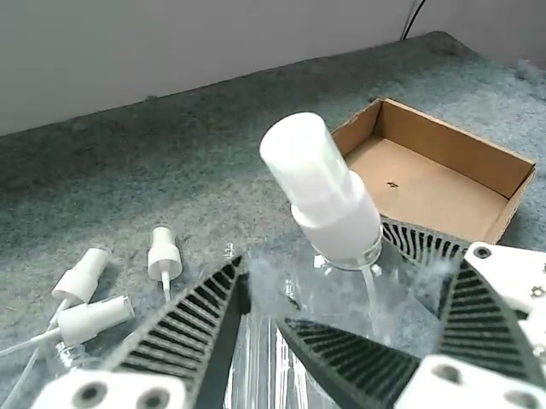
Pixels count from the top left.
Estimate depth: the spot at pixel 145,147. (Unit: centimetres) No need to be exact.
39 cm

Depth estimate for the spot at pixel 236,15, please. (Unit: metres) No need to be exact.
0.47 m

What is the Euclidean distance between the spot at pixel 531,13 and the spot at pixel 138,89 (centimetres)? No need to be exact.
90 cm

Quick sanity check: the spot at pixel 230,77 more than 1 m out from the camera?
no

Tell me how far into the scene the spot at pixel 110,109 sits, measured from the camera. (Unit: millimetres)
440 mm

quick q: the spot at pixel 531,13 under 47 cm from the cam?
no

